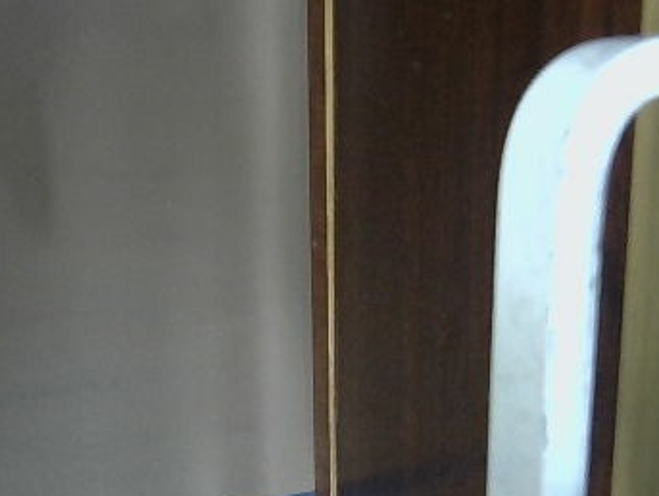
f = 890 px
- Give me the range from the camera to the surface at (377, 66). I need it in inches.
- 8.9 inches
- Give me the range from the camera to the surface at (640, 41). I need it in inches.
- 4.5 inches
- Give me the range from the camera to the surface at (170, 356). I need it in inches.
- 10.2 inches
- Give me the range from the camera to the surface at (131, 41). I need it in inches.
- 9.4 inches
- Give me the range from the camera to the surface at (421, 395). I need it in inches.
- 8.8 inches
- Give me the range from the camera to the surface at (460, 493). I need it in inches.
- 8.4 inches
